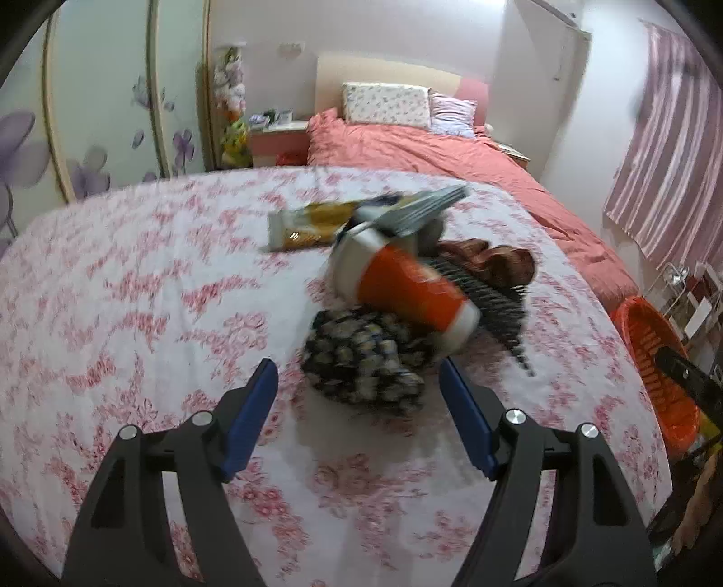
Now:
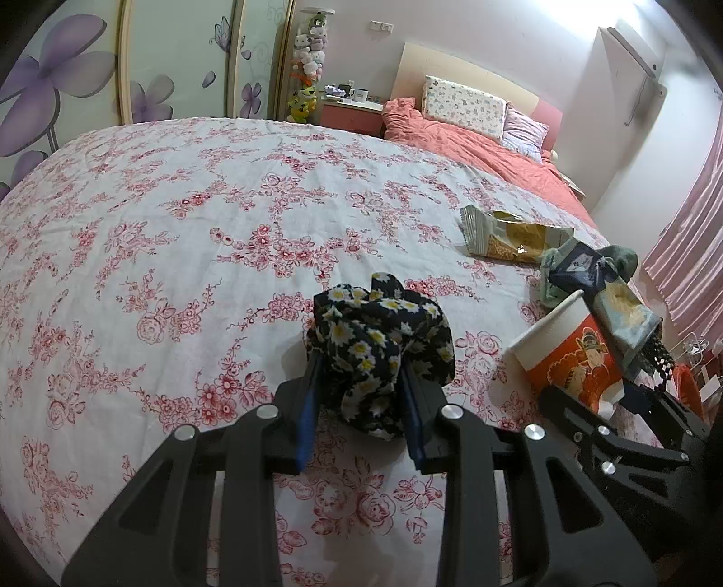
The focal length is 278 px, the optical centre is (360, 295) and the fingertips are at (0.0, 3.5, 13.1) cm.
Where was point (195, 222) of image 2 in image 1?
[97, 279]
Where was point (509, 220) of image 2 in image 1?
[315, 209]
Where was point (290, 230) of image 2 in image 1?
[144, 270]
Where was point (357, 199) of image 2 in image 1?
[193, 234]
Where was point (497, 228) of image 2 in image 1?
[298, 220]
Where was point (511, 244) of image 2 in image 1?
[315, 230]
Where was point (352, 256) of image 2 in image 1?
[172, 279]
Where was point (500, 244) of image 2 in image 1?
[299, 234]
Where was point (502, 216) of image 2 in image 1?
[315, 206]
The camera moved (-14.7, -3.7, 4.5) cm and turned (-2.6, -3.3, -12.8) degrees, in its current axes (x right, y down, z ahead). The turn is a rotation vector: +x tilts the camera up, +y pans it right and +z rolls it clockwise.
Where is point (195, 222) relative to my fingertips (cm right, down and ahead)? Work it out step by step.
In image 1: (97, 279)
Lens distortion: too large to triangulate
Depth ≈ 17.0 cm
Right of the camera ≈ -11.8 cm
Down from the camera ≈ -5.2 cm
Offset = (right, down, depth) − fingertips = (-11.8, -5.2, 17.0) − (0.0, 3.5, 13.1) = (-11.8, -8.7, 3.9) cm
Between the fingers? no
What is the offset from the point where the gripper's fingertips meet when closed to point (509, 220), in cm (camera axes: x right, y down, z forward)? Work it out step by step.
In image 1: (315, 209)
Lens distortion: too large to triangulate
Depth ≈ 23.3 cm
Right of the camera ≈ 14.3 cm
Down from the camera ≈ -7.2 cm
Offset = (right, down, depth) − fingertips = (14.3, -7.2, 23.3) − (0.0, 3.5, 13.1) = (14.3, -10.7, 10.2) cm
Between the fingers? no
